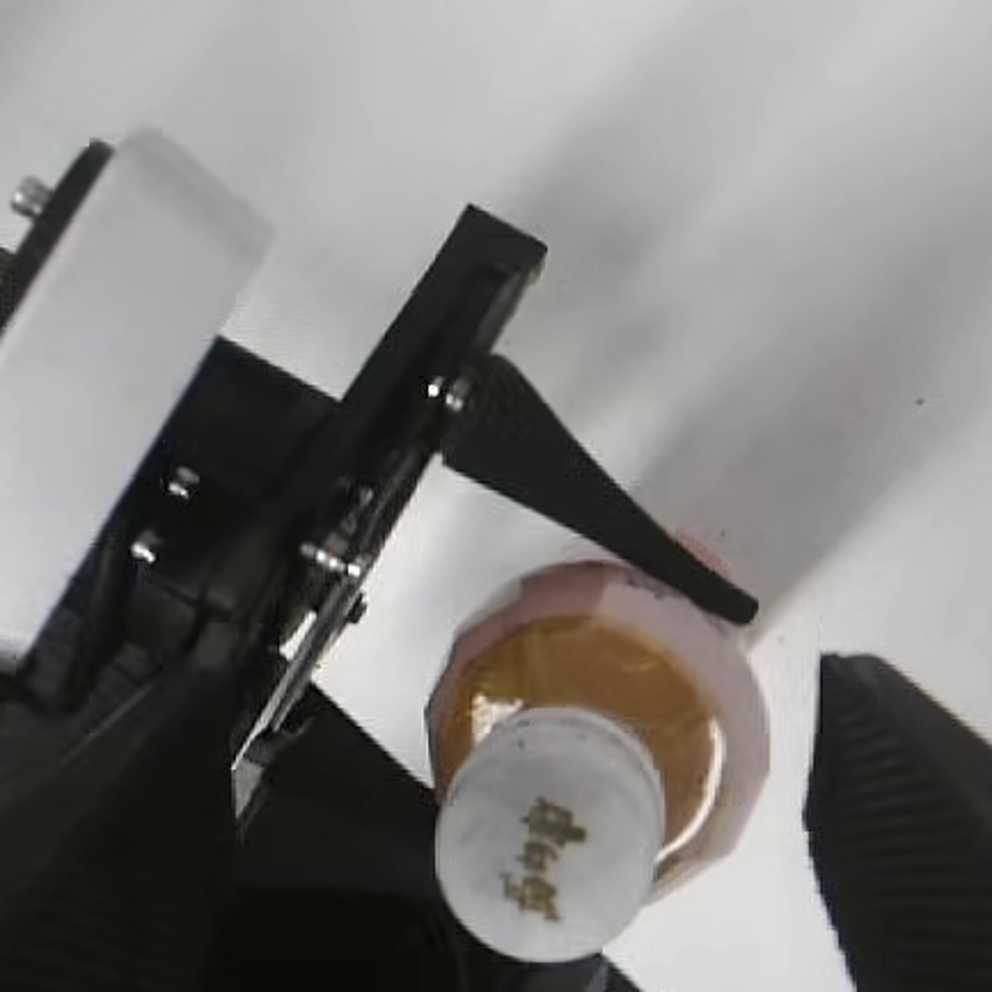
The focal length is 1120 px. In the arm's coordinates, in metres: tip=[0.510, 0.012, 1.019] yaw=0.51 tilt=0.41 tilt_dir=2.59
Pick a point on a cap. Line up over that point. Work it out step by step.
Cap: pixel (550, 832)
Spot straight below the gripper: (603, 629)
Offset right in the image ~ -0.001 m
Offset up in the image ~ -0.018 m
Image right, in the arm's axes = (cos(yaw), sin(yaw)) = (cos(0.51), sin(0.51)) = (0.873, 0.488)
Image up, in the arm's axes = (-sin(yaw), cos(yaw)) = (-0.488, 0.873)
Move = offset right * image right + offset up * image up = -0.001 * (0.873, 0.488) + (-0.018) * (-0.488, 0.873) = (0.008, -0.016) m
New position = tip + move = (0.510, 0.012) + (0.008, -0.016) = (0.518, -0.004) m
Distance to move = sqrt(0.008**2 + (-0.016)**2) = 0.018 m
Lined up before the move (within 0.02 m)? 0.018 < 0.02, so yes
